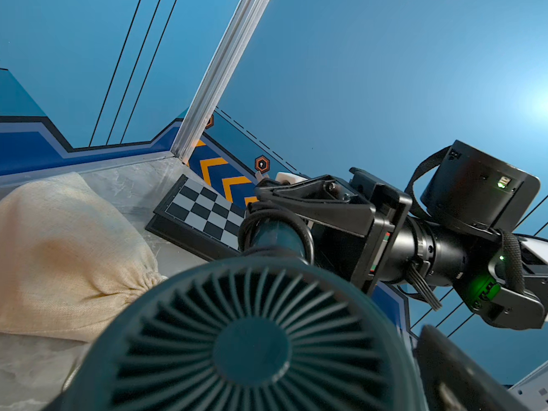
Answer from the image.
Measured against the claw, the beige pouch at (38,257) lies left.
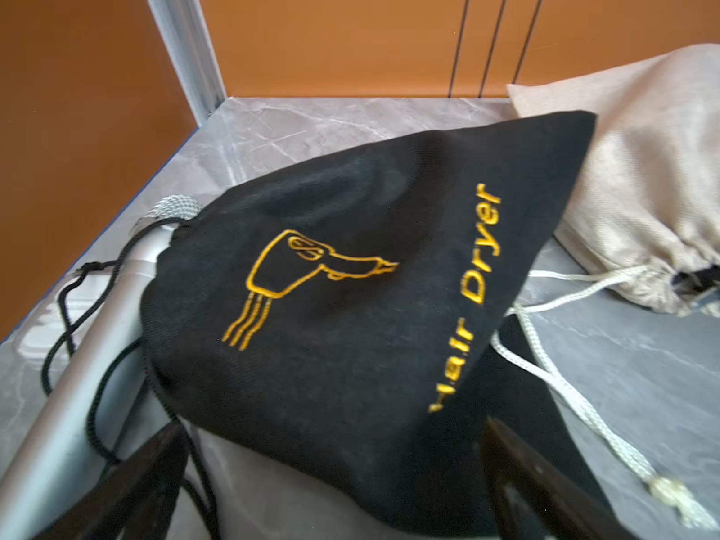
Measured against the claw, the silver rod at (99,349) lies left.
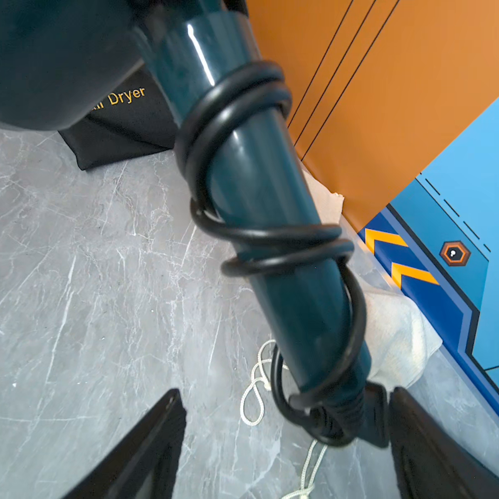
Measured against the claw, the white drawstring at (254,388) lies left.
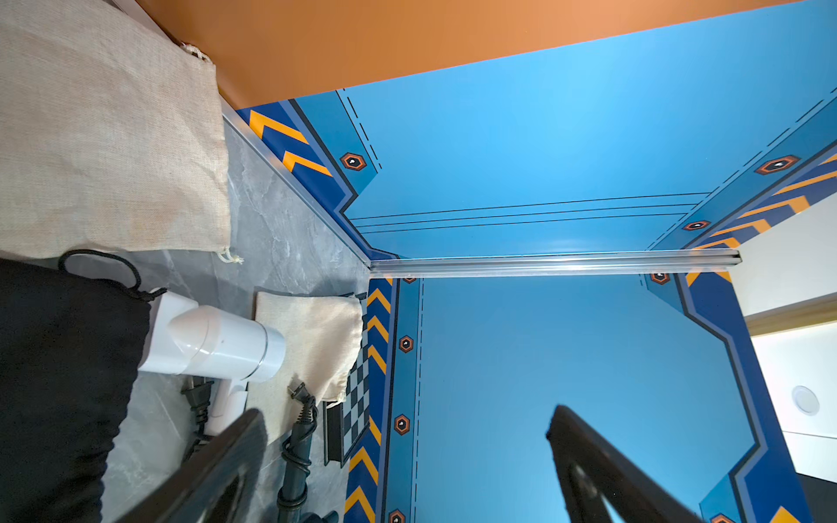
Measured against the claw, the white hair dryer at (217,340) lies left.
